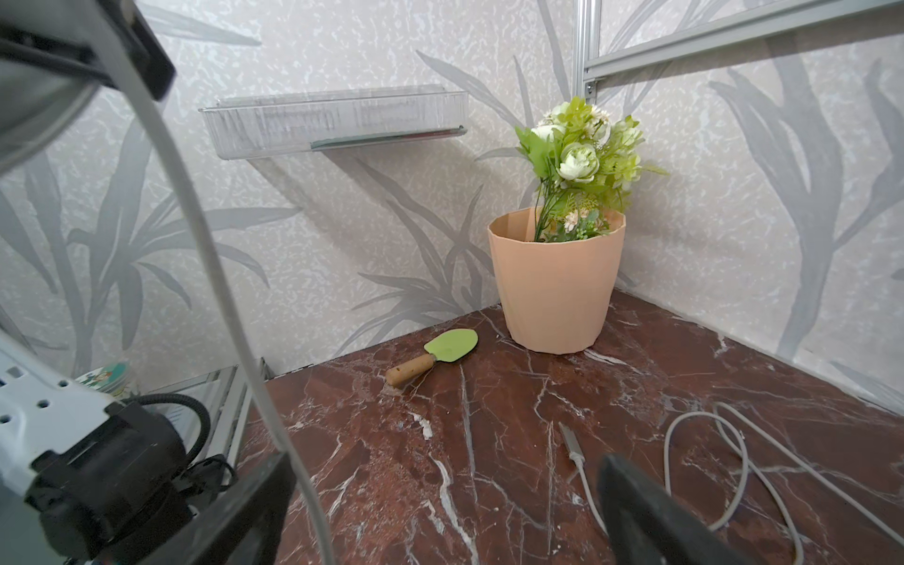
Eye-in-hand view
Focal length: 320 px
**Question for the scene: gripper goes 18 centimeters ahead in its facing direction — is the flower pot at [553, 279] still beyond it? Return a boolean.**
True

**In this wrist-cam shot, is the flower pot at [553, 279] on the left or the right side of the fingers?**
Right

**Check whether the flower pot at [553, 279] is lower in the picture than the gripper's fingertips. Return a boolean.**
False

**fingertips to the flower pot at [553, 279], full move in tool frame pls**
15.8 centimeters right, 9.9 centimeters down and 32.3 centimeters forward

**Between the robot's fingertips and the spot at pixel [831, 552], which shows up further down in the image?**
The spot at pixel [831, 552]

